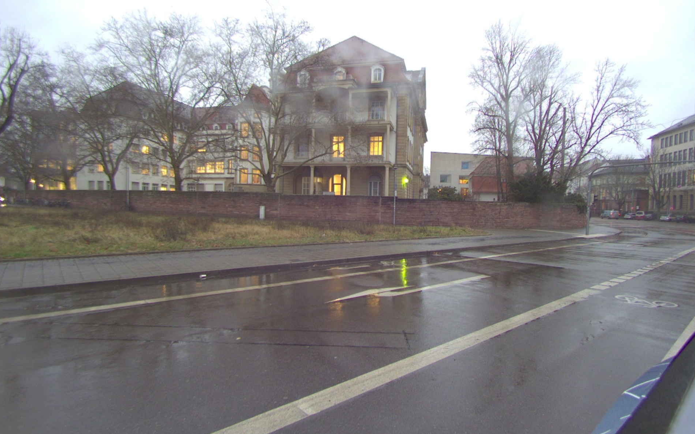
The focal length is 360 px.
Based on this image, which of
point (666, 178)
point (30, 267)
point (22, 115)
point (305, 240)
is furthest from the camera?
point (666, 178)

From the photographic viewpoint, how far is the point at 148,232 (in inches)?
510

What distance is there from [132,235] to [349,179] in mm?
30861

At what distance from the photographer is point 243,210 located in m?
34.0

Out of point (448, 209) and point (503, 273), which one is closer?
point (503, 273)

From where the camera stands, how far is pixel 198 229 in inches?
571

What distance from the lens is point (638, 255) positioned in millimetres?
13947

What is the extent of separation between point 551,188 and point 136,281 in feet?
110

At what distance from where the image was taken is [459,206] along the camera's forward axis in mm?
30751

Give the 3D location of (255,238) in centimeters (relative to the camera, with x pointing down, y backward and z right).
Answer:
(77, -1349, -343)

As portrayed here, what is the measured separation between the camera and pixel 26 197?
54754 millimetres

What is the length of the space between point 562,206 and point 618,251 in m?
21.2

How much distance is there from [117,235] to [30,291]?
5.47m

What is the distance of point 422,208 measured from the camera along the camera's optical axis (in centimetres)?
3057

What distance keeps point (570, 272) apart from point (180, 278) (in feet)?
31.5

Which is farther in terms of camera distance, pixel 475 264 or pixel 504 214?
pixel 504 214

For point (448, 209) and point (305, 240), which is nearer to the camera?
point (305, 240)

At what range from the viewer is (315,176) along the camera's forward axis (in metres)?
43.0

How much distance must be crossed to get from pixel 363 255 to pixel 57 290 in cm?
764

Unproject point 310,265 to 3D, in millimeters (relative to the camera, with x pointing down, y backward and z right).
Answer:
(1288, -10058, -1010)

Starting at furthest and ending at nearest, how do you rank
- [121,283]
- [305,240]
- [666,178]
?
[666,178] → [305,240] → [121,283]

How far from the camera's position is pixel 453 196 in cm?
3051

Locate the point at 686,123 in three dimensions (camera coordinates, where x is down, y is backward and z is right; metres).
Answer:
(-18.78, -76.12, 70.42)
